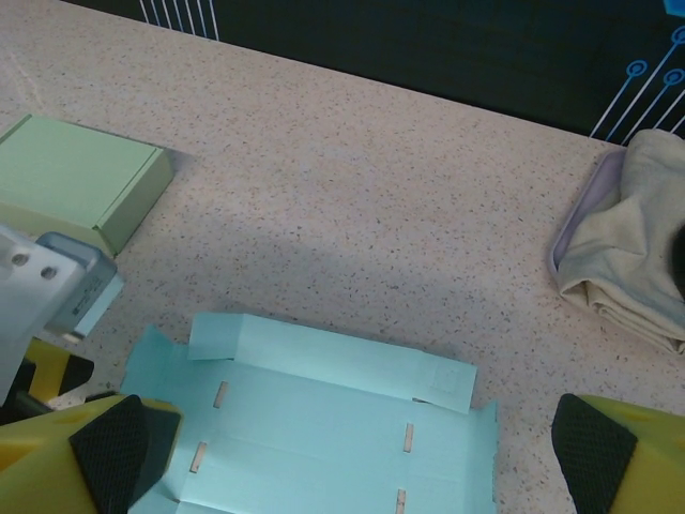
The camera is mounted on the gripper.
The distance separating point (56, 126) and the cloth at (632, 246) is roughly 55cm.
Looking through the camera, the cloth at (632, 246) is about 36cm away.
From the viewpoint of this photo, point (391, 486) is 29cm away.
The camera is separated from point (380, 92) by 53cm.
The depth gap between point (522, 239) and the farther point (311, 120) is 8cm.
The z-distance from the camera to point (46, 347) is 25cm.
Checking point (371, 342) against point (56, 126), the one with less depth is point (371, 342).
